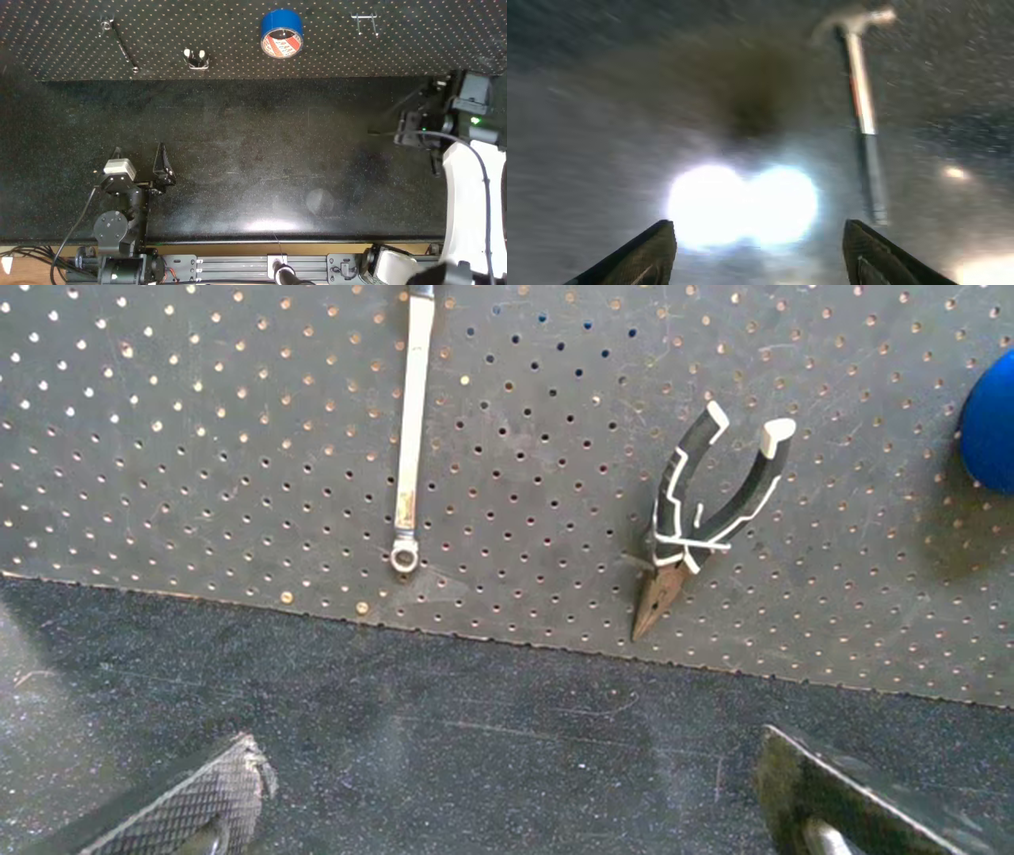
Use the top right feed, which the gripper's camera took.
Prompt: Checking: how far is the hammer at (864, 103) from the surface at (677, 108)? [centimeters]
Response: 15.9 centimeters

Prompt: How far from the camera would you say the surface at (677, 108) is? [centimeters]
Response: 22.2 centimeters

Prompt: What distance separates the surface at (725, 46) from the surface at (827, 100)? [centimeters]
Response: 9.7 centimeters

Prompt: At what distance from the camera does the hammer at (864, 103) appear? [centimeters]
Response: 21.8 centimeters

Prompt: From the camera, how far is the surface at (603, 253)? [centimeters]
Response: 23.4 centimeters

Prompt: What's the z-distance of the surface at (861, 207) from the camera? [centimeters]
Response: 22.6 centimeters

